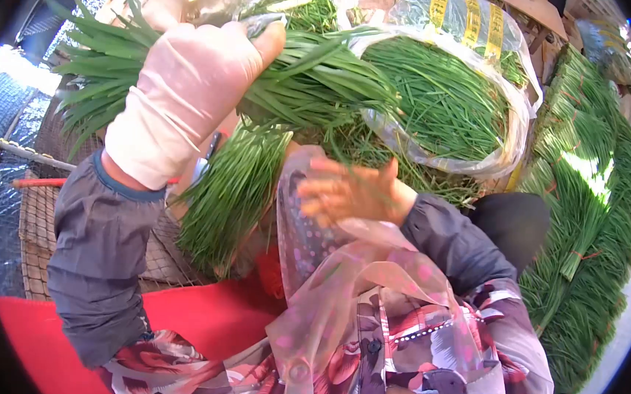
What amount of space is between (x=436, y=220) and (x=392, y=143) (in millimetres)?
354

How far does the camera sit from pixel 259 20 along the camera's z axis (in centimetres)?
58.8

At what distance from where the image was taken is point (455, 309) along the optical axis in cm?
17.8

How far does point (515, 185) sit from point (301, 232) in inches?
31.97

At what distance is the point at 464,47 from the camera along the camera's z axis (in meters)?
0.497

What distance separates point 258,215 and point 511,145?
29.25 inches

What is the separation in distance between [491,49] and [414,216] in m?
0.740

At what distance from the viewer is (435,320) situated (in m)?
0.186

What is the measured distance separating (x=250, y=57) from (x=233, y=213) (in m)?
0.515

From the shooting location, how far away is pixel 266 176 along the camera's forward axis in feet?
1.885

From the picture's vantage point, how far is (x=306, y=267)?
0.437 meters

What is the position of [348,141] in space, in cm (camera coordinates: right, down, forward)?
(11.0, -18.5, 73.9)

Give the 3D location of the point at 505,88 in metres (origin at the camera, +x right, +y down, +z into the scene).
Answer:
(0.565, -0.318, 0.436)

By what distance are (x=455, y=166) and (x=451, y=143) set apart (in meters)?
0.069

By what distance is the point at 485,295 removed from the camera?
0.205 meters

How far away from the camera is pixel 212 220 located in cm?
59.1

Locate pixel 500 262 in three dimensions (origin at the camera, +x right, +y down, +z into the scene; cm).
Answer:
(25.4, 9.4, 22.7)

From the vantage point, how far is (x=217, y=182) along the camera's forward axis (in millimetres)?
587
